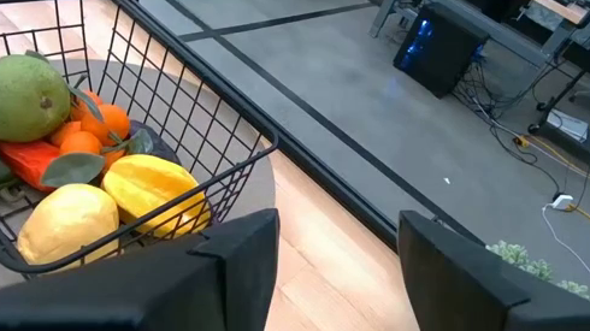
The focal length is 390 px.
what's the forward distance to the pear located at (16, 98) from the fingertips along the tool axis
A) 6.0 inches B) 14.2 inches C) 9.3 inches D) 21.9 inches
C)
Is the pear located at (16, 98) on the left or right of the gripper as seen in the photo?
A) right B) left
B)
